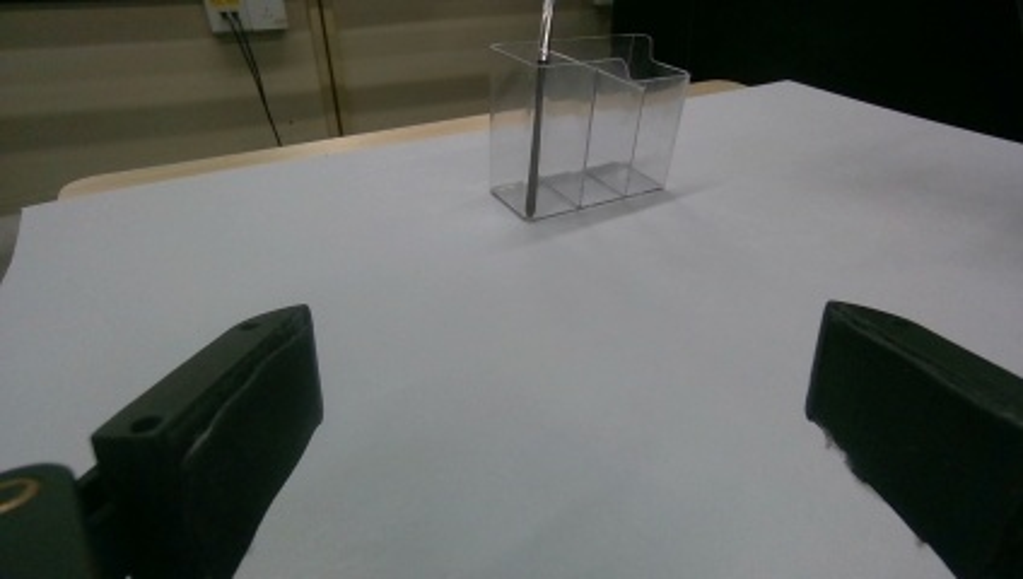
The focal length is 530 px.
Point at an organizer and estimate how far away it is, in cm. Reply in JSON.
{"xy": [611, 102], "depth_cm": 32.9}
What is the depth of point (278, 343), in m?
0.078
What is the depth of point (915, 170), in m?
0.450
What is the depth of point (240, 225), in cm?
33.8
